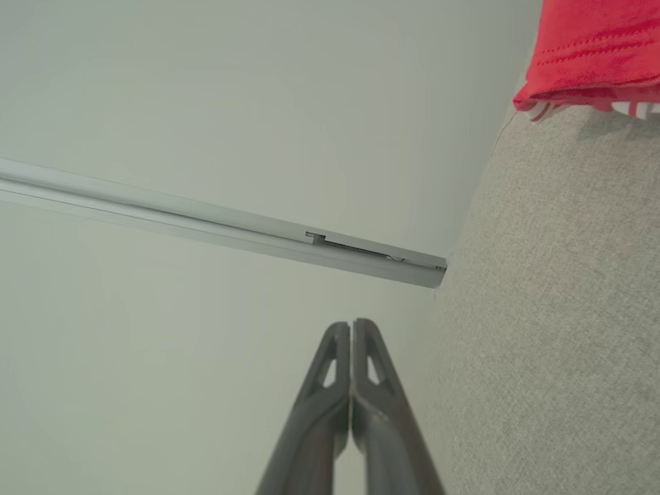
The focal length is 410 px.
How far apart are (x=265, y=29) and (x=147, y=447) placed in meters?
0.676

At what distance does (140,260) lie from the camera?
0.567 meters

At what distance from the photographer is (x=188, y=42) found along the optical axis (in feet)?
1.644

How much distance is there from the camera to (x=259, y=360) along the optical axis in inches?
24.91

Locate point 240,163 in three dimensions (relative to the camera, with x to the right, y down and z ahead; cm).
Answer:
(-11.6, -10.7, 55.0)

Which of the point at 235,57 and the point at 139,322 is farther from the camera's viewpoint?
the point at 139,322

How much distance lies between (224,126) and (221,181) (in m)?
0.068

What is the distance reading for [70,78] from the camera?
0.508 meters

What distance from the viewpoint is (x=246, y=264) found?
582mm

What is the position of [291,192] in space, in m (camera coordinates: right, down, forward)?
(-0.052, -0.073, 0.564)

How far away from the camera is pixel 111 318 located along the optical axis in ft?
1.943

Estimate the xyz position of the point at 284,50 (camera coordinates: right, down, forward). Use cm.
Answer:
(-5.4, -23.1, 51.1)

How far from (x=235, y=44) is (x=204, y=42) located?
3.6cm

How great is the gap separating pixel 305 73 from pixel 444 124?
18.3 centimetres

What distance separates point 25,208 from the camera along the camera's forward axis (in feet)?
1.747

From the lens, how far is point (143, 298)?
0.583 m

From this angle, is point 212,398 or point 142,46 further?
point 212,398

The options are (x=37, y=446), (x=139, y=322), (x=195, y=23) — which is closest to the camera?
(x=195, y=23)

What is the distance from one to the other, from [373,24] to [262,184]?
233 mm

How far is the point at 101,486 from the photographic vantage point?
0.713 m

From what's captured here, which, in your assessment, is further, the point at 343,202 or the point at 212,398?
the point at 212,398

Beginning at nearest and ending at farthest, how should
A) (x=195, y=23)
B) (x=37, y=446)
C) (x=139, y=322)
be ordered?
(x=195, y=23) → (x=139, y=322) → (x=37, y=446)

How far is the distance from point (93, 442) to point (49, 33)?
623mm
